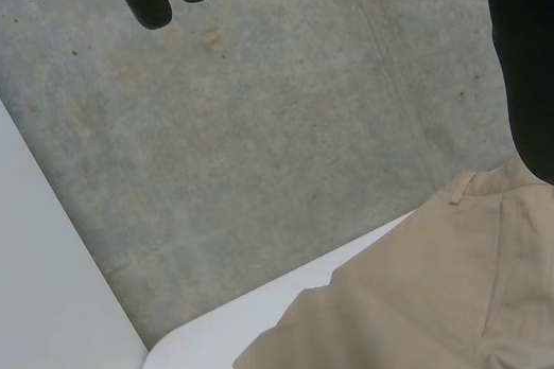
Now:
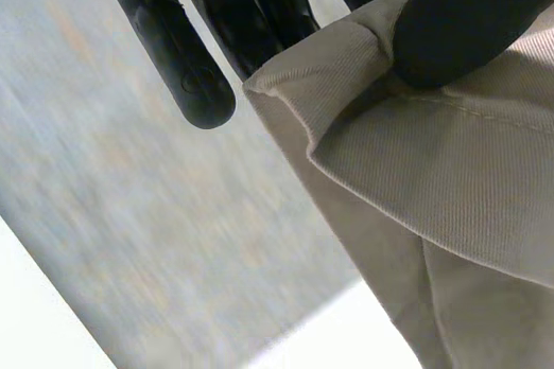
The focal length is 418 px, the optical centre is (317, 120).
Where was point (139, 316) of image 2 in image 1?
[131, 233]
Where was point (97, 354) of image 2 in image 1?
[86, 260]
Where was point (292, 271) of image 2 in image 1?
[285, 217]
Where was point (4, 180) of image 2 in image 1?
[17, 81]
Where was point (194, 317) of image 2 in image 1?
[183, 243]
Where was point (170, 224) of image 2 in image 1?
[170, 149]
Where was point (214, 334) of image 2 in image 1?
[201, 263]
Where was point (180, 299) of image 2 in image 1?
[172, 224]
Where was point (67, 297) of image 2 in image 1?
[65, 203]
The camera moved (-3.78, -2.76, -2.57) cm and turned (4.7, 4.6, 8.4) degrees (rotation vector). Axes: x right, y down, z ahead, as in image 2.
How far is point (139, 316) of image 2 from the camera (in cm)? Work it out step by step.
In image 1: (131, 233)
Lens distortion: small
Without the rotation = (131, 233) rotated by (-4.7, -4.6, -8.4) degrees = (106, 307)
Disparity in x = 106 - 139 = -33 px
Pixels from centre = 106 - 317 = -211 px
Depth = (focal length · move right - pixels from centre · move ahead) / disparity = (418 · (-3.78) - (-211) · (-2.57)) / (-33) = (-1580.04 - 542.27) / (-33) = -2122.31 / (-33) = 64.3 cm
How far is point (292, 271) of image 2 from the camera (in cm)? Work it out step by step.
In image 1: (285, 217)
Lens distortion: small
Without the rotation = (285, 217) rotated by (-4.7, -4.6, -8.4) degrees = (268, 261)
Disparity in x = 268 - 292 = -24 px
Pixels from centre = 268 - 317 = -49 px
Depth = (focal length · move right - pixels from centre · move ahead) / disparity = (418 · (-3.78) - (-49) · (-2.57)) / (-24) = (-1580.04 - 125.93) / (-24) = -1705.97 / (-24) = 71.1 cm
